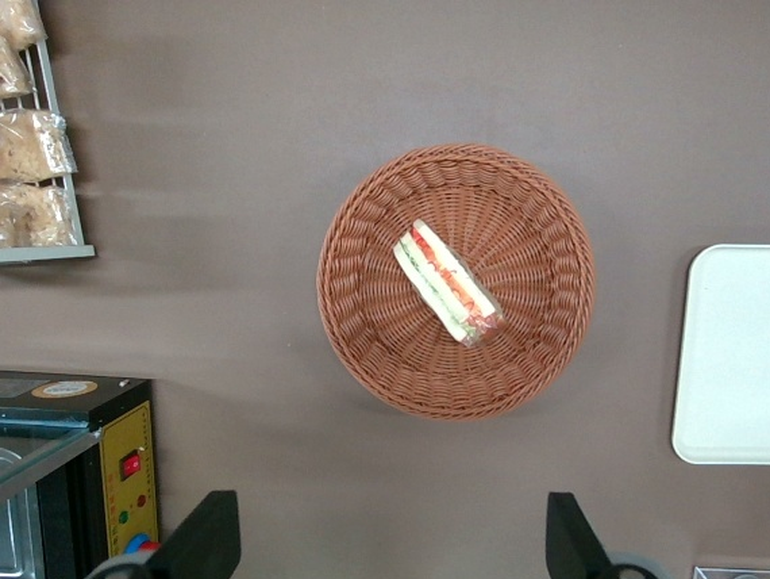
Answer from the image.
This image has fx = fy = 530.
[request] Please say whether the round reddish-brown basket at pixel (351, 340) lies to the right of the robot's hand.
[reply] no
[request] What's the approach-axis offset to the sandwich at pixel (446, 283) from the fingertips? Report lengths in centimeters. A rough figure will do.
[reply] 36 cm
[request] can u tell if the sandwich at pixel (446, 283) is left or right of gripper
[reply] right
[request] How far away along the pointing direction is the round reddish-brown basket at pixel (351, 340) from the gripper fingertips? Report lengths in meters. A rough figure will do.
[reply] 0.42 m
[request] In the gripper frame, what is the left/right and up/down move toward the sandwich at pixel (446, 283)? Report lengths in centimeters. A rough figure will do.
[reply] right by 2 cm / up by 4 cm
